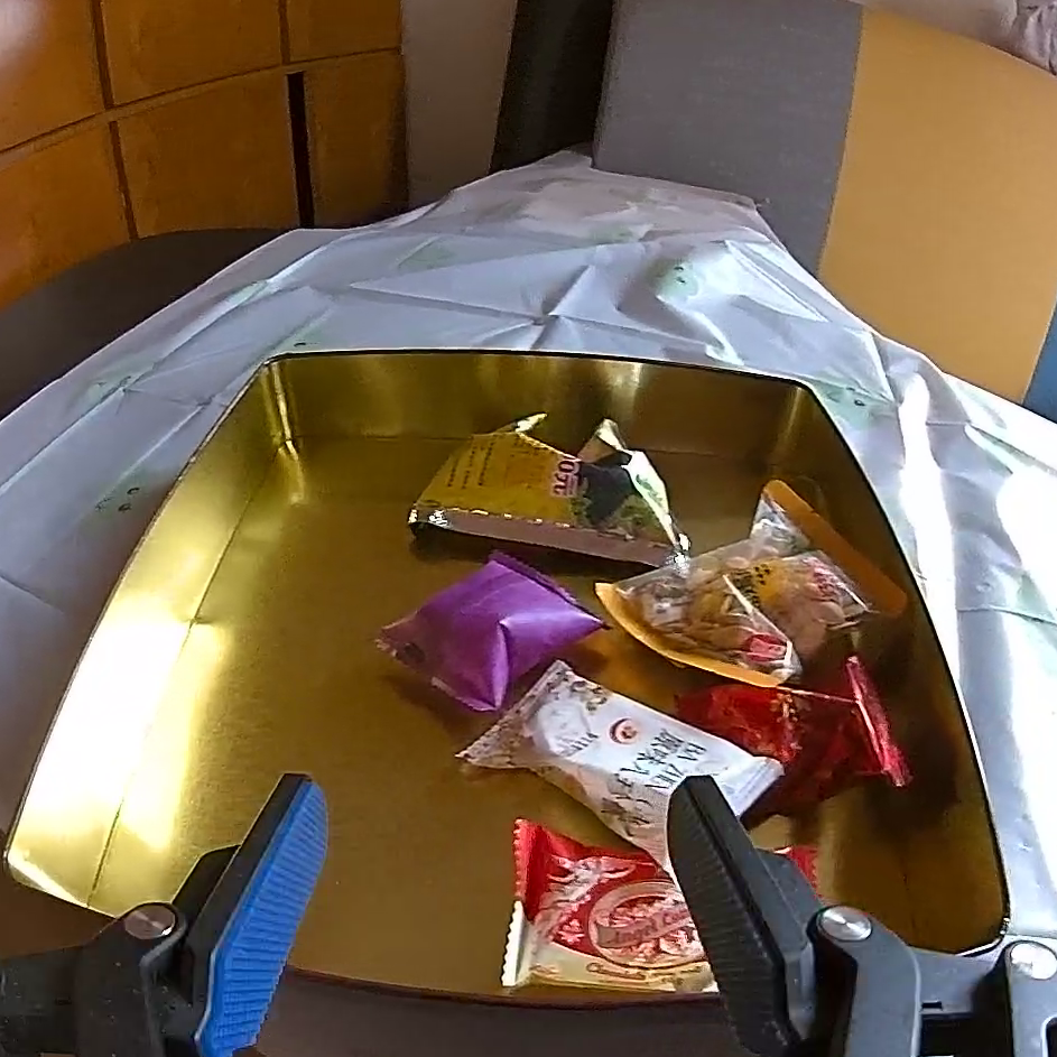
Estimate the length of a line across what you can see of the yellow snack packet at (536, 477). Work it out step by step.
Real span ≈ 9.6 cm
Endpoints: (445, 463), (666, 498)
Span in the image = √((666 − 445)² + (498 − 463)²) = 224 px
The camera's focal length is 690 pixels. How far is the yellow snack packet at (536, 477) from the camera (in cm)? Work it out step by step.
Depth = focal length × real span ÷ span in the image = 690 × 9.6 ÷ 224 = 29.6 cm
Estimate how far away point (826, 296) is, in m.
0.530
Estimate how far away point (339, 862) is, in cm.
20.4
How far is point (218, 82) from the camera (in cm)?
74.7
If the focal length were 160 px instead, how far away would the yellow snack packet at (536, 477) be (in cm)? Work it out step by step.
Depth = focal length × real span ÷ span in the image = 160 × 9.6 ÷ 224 = 6.9 cm
